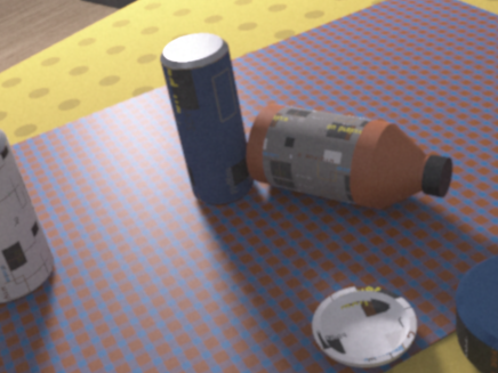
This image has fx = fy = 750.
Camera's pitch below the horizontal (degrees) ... 36
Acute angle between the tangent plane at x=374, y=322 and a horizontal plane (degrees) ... 0
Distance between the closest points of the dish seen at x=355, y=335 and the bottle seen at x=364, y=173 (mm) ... 76
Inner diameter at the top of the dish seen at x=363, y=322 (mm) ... 56
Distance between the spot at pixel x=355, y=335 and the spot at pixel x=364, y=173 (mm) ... 121
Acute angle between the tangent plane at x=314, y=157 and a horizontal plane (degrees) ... 59
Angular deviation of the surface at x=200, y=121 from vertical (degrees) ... 0
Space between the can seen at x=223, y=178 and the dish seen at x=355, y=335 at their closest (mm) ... 142
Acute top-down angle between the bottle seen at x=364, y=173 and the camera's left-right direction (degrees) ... 31
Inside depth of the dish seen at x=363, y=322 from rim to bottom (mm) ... 9
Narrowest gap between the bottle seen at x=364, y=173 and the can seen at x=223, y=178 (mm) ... 5
